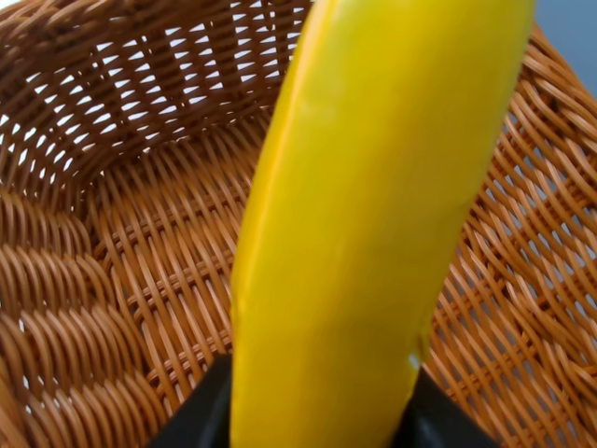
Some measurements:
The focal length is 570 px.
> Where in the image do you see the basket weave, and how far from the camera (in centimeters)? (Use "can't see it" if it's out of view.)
x=120, y=232, 20.7 cm
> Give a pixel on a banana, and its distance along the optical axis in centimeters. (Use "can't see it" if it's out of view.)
x=364, y=225, 6.7 cm
